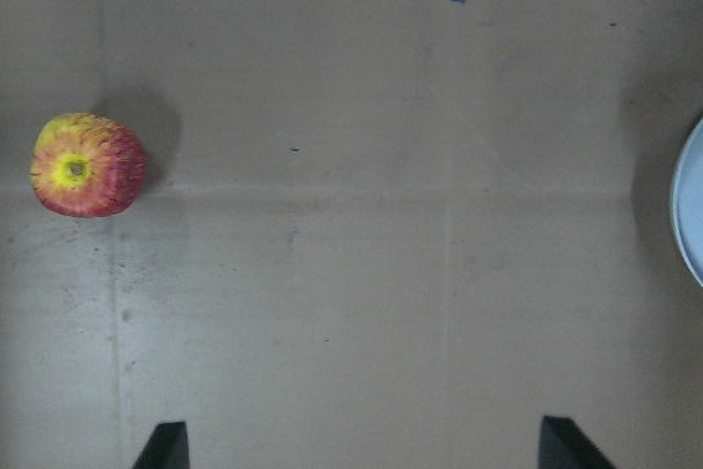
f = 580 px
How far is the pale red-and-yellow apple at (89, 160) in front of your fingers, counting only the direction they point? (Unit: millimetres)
The pale red-and-yellow apple at (89, 160): 196 mm.

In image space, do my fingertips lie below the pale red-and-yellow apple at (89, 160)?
Yes.

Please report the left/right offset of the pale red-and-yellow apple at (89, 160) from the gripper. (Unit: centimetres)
Around 15.2 cm left.

